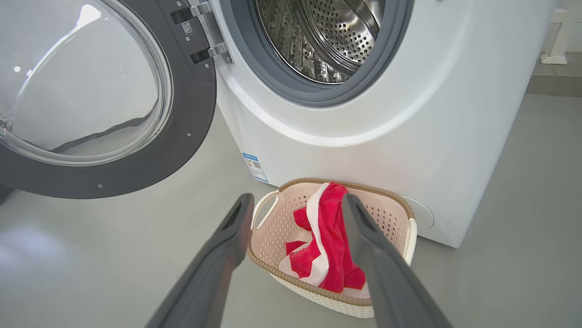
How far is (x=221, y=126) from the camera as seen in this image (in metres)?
1.288

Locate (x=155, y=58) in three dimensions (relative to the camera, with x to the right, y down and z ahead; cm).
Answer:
(-24.7, -23.1, 40.5)

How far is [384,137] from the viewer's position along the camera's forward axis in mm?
374

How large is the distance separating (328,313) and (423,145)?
0.364 m

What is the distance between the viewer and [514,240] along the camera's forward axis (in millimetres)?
456

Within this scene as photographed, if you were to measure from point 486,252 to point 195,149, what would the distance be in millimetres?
683

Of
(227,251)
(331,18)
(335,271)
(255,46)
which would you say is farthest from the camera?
(331,18)

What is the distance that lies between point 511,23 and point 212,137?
119.1 centimetres

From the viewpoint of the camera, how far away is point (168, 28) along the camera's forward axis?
403mm

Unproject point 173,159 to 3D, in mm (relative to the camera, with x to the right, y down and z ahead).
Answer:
(-269, -56, 518)

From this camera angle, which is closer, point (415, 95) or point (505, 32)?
point (505, 32)

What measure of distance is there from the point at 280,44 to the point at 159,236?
72.1 cm

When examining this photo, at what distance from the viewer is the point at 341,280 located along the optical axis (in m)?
0.393

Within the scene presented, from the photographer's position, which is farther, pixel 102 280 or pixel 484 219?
pixel 102 280

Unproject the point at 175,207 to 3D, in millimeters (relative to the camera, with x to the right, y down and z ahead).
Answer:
(-434, 90, 847)

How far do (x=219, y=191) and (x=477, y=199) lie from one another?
75.1 centimetres

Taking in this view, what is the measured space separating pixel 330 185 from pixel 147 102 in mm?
398

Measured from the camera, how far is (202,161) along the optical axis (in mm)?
1048

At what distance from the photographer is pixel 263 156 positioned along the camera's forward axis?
65.1 cm

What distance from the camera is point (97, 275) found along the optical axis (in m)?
0.690

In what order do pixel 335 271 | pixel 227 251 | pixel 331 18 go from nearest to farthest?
pixel 227 251
pixel 335 271
pixel 331 18

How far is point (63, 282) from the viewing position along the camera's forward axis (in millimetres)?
706

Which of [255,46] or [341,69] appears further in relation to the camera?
[341,69]
